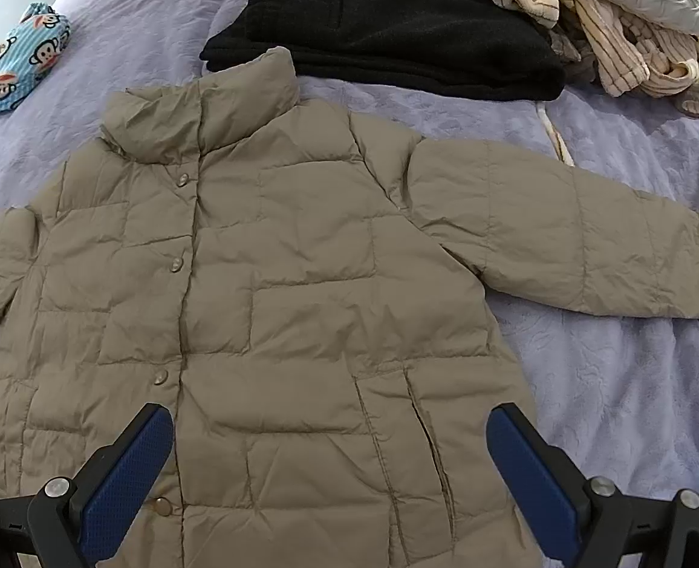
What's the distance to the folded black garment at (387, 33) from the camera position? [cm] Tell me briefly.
About 39.0 cm.
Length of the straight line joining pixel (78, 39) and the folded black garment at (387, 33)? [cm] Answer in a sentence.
They're about 72.3 cm apart.
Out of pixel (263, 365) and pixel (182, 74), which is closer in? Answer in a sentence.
Pixel (263, 365) is nearer.
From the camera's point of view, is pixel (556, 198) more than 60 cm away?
nope
